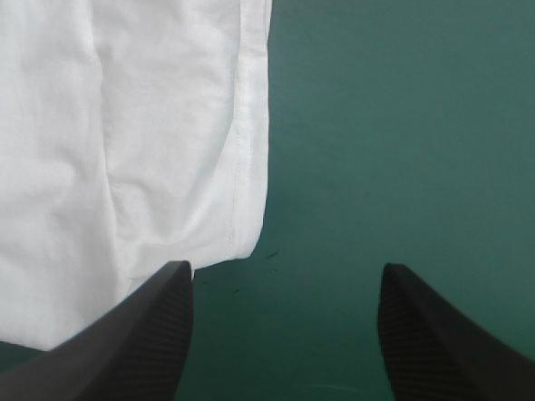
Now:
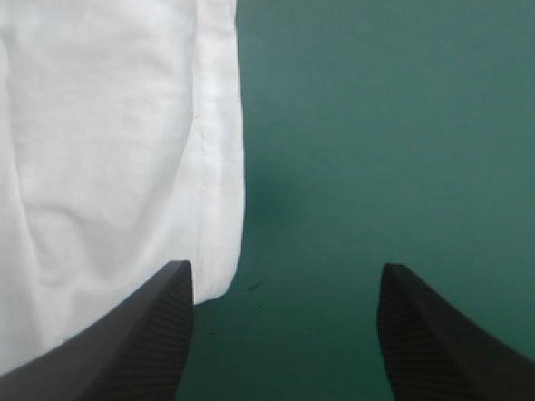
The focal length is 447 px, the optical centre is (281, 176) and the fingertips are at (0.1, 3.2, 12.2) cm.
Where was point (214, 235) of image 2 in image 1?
[243, 209]
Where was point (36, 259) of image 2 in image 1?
[115, 219]
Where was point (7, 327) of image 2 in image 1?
[88, 272]
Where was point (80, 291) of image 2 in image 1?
[145, 244]
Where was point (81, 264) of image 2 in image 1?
[147, 224]
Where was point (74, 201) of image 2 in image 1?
[145, 176]
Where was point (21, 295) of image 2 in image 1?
[103, 246]
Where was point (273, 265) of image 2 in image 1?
[288, 236]
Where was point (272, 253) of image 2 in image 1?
[287, 227]
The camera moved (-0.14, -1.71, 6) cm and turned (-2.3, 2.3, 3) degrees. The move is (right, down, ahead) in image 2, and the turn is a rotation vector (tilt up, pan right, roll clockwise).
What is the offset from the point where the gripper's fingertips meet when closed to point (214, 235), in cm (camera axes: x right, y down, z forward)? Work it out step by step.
In image 1: (243, 209)
Lens distortion: small
Without the rotation = (243, 209) rotated by (2.3, -2.3, -3) degrees = (226, 194)
Shift in y = 194 - 235 = -41 px
Pixels from centre = 194 - 176 = 18 px
Depth = (focal length * move down - pixels from centre * move ahead) / shift = (447 * (-1.71) - 18 * 6) / (-41) = (-764.37 - 108) / (-41) = -872.37 / (-41) = 21.3 cm
Right of the camera = (x - centre x) * depth / focal length = (214 - 281) * 21.3 / 447 = -3.2 cm
Down from the camera = (y - centre y) * depth / focal length = (235 - 176) * 21.3 / 447 = 2.8 cm
Offset = (right, down, depth) - fingertips = (-3.2, 2.8, 21.3) - (0.1, 3.2, 12.2) = (-3.3, -0.4, 9.1) cm
Is that point where the fingertips would close? no
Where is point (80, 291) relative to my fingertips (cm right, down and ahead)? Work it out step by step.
In image 1: (145, 244)
Lens distortion: small
Without the rotation = (145, 244) rotated by (2.3, -2.3, -3) degrees = (129, 234)
Shift in y = 234 - 291 = -57 px
Pixels from centre = 234 - 176 = 58 px
Depth = (focal length * move down - pixels from centre * move ahead) / shift = (447 * (-1.71) - 58 * 6) / (-57) = (-764.37 - 348) / (-57) = -1112.37 / (-57) = 19.5 cm
Right of the camera = (x - centre x) * depth / focal length = (80 - 281) * 19.5 / 447 = -8.8 cm
Down from the camera = (y - centre y) * depth / focal length = (291 - 176) * 19.5 / 447 = 5.0 cm
Offset = (right, down, depth) - fingertips = (-8.8, 5.0, 19.5) - (0.1, 3.2, 12.2) = (-8.9, 1.8, 7.3) cm
Is that point where the fingertips would close? no
